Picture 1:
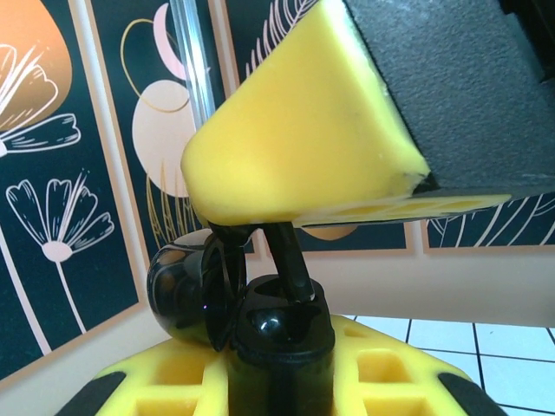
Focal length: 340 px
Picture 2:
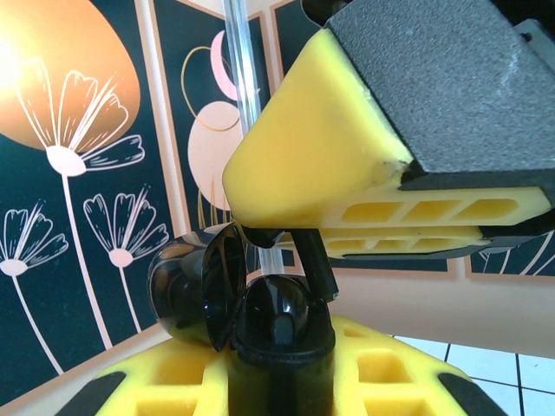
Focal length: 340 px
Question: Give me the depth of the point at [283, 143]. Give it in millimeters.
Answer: ~67 millimetres

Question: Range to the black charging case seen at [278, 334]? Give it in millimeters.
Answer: ~70 millimetres

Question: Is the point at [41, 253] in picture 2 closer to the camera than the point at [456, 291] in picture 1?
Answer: yes

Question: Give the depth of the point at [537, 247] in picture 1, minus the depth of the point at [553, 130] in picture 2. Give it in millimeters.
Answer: 523 millimetres

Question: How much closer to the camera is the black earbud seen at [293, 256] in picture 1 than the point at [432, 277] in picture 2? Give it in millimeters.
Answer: 617 millimetres

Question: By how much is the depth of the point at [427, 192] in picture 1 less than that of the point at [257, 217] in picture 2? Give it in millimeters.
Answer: 20 millimetres

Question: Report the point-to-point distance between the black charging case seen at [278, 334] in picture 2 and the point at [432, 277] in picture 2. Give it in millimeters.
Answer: ~704 millimetres

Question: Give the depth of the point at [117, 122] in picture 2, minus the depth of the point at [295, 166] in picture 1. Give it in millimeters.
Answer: 517 millimetres

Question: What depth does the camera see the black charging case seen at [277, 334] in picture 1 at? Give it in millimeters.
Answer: ~67 millimetres

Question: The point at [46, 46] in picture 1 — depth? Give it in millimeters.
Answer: ~509 millimetres

